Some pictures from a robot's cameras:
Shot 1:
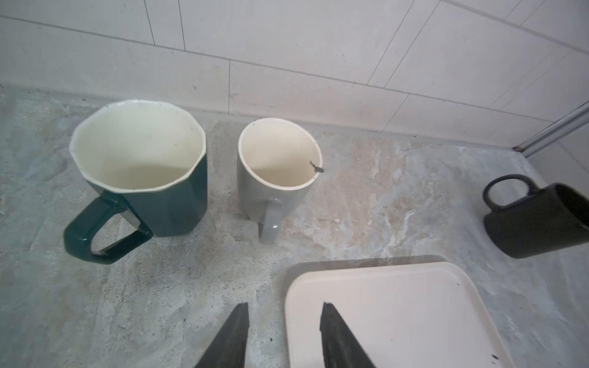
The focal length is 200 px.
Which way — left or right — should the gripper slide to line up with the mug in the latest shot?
left
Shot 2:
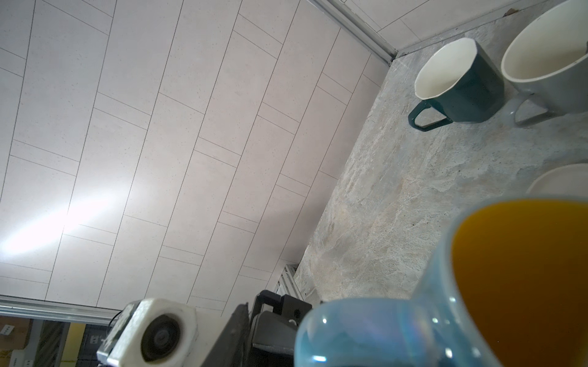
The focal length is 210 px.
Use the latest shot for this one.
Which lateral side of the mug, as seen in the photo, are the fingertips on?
left
